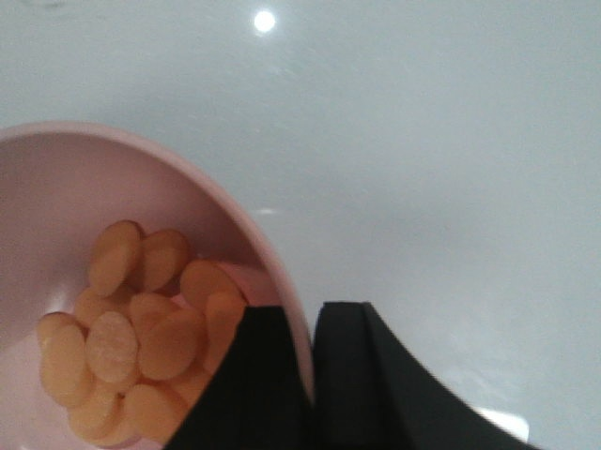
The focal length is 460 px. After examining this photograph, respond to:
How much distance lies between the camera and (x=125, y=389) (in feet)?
0.522

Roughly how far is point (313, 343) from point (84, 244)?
0.316 feet

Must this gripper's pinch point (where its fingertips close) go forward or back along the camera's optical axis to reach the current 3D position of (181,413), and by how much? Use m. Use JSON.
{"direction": "forward", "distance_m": 0.036}

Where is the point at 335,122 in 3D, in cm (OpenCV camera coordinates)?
(1.9, -4.5, 22.6)

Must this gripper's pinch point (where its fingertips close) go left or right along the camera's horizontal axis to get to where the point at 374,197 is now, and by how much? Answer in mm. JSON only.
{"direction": "right", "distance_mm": 33}

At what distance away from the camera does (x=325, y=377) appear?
8.5 cm

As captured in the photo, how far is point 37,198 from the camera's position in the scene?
13.6cm

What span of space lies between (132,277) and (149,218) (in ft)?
0.076

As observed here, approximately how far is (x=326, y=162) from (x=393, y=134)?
0.114 ft

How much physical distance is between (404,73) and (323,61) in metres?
0.040

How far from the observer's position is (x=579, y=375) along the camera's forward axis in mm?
200

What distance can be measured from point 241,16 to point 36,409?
0.196 metres

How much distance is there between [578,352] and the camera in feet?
0.660

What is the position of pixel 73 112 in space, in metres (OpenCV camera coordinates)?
(-0.121, -0.055, 0.253)

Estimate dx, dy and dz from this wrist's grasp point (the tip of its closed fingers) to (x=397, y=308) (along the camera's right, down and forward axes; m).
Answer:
(0.043, 0.012, 0.097)

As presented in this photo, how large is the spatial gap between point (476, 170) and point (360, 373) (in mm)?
155

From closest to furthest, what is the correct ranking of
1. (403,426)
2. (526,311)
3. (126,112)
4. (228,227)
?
1. (403,426)
2. (228,227)
3. (526,311)
4. (126,112)

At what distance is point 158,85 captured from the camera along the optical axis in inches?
9.64

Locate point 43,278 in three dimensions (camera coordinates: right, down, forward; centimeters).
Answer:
(-8.5, 2.2, 15.6)

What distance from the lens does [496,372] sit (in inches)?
8.11

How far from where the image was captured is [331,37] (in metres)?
0.231

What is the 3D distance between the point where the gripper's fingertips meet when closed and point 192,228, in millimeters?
63

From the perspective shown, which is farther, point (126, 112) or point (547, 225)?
point (126, 112)

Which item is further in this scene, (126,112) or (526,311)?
(126,112)

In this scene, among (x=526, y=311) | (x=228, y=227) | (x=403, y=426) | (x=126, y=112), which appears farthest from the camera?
(x=126, y=112)

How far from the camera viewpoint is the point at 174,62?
0.801 feet
